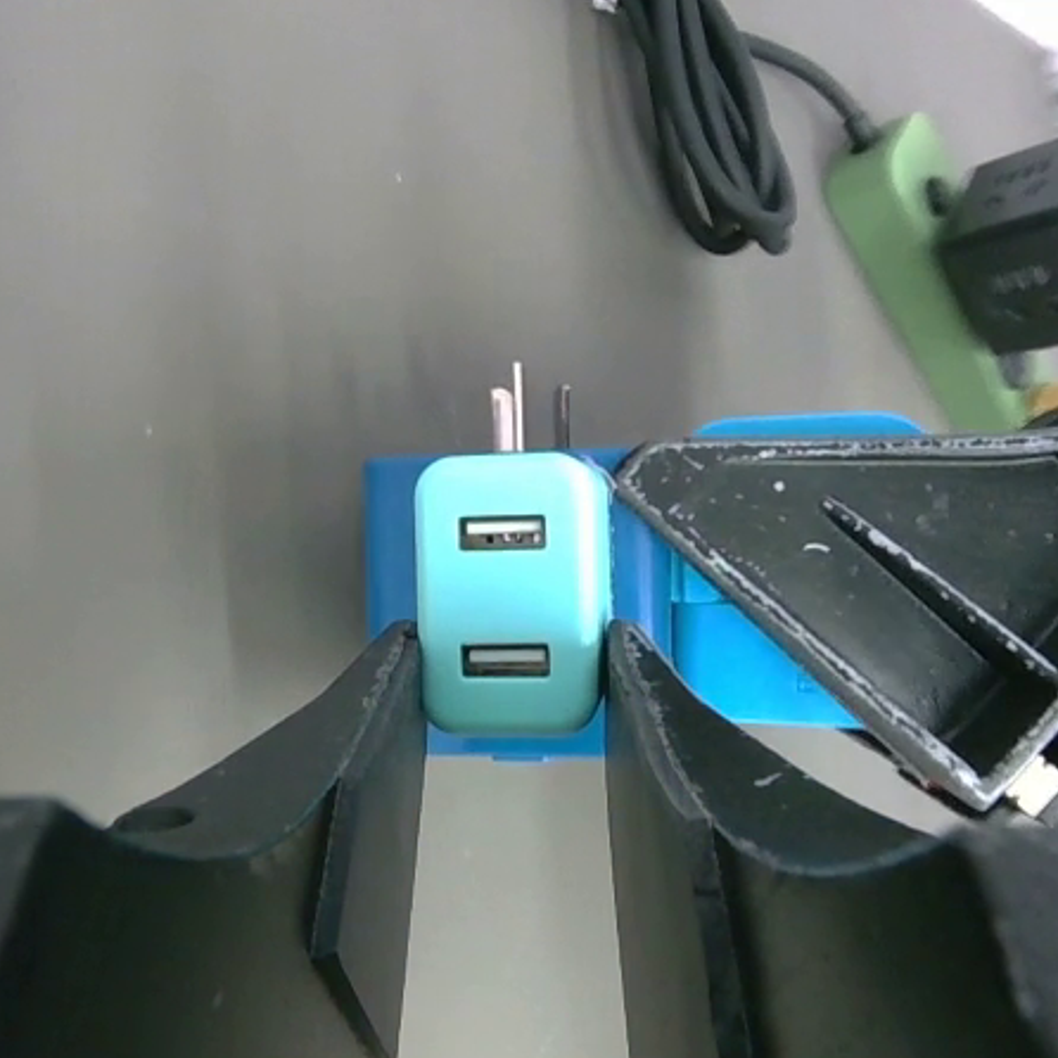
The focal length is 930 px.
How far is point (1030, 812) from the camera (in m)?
0.149
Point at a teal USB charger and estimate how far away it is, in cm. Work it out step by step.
Position in the image: (511, 525)
Endpoints: (512, 454), (512, 734)
Size in pixels = 734 − 454 = 280 px
Physical size ≈ 3.9 cm
Depth = focal length × physical size / size in pixels = 930 × 3.9 / 280 = 13.0 cm
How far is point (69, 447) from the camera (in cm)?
18.4
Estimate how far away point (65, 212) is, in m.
0.187
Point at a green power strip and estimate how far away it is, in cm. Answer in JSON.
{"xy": [876, 190], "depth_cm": 35.6}
